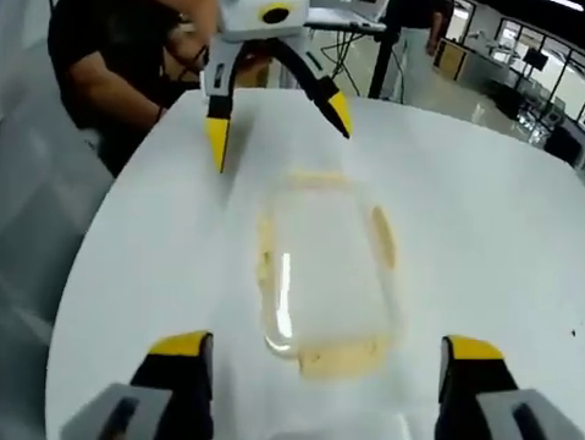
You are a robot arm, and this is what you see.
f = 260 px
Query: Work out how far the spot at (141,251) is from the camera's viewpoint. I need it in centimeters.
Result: approx. 21.5 cm
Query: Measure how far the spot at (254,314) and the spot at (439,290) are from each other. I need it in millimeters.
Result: approx. 167 mm
